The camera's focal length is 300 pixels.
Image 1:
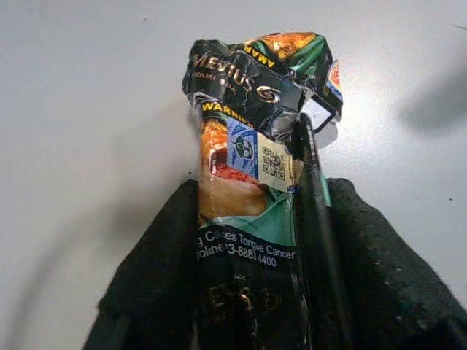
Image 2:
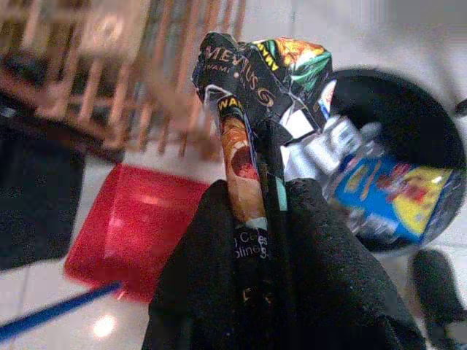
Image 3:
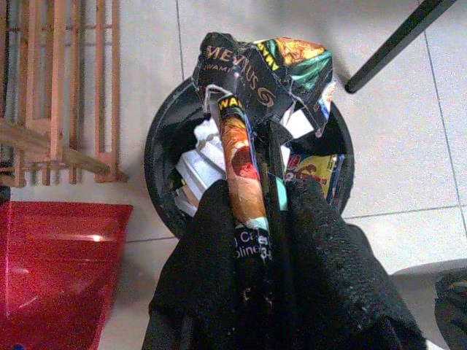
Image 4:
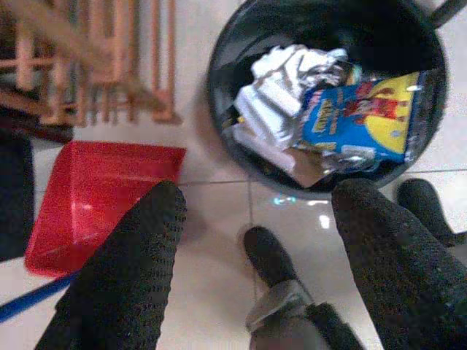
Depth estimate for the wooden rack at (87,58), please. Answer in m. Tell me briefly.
I'd estimate 0.309 m.
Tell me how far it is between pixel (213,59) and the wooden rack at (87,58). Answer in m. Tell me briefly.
About 0.140 m, straight-line.
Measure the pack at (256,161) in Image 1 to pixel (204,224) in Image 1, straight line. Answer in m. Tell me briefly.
Approximately 0.027 m.
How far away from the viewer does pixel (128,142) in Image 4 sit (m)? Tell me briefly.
Maybe 0.622 m.
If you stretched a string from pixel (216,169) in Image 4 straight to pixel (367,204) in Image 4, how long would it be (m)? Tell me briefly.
About 0.541 m, straight-line.
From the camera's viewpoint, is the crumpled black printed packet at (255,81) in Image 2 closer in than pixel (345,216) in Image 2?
yes
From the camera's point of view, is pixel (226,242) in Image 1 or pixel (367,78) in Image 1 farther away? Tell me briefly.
Pixel (367,78) in Image 1 is further.
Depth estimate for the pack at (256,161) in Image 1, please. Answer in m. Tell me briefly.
It's 0.095 m away.
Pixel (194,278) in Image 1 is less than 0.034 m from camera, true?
no
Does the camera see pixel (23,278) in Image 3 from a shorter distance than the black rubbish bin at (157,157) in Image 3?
no
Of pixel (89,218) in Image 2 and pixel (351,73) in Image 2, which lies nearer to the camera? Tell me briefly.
It's pixel (351,73) in Image 2.
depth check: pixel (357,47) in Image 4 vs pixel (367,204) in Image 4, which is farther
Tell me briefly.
Looks like pixel (357,47) in Image 4.
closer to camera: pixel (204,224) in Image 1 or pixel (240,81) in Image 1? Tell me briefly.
Pixel (204,224) in Image 1 is nearer.
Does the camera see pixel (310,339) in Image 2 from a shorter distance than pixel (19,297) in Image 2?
yes
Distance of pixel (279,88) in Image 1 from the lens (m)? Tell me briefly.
Depth: 0.109 m.
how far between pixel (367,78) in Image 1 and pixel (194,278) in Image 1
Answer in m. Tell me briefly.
approx 0.115 m
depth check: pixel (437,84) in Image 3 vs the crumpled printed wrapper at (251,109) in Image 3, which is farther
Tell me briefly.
It would be pixel (437,84) in Image 3.
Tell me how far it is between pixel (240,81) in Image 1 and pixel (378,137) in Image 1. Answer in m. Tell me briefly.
Just about 0.062 m.
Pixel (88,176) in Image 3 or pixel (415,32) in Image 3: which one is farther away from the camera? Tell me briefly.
The more distant is pixel (88,176) in Image 3.
